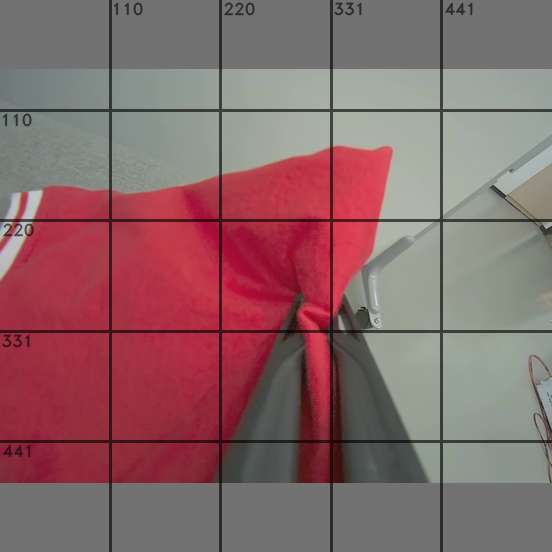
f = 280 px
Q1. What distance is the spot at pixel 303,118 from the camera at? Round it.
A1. 47 centimeters.

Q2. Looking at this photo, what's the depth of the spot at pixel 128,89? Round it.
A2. 44 centimeters.

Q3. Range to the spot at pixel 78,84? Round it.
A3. 43 centimeters.

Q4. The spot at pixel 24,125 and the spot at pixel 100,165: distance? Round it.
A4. 6 centimeters.

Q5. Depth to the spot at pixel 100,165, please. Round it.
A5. 24 centimeters.

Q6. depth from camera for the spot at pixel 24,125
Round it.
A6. 23 centimeters.

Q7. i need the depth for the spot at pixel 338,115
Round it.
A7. 46 centimeters.

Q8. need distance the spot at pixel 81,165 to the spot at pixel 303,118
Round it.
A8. 36 centimeters.

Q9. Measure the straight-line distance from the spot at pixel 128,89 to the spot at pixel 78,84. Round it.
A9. 7 centimeters.

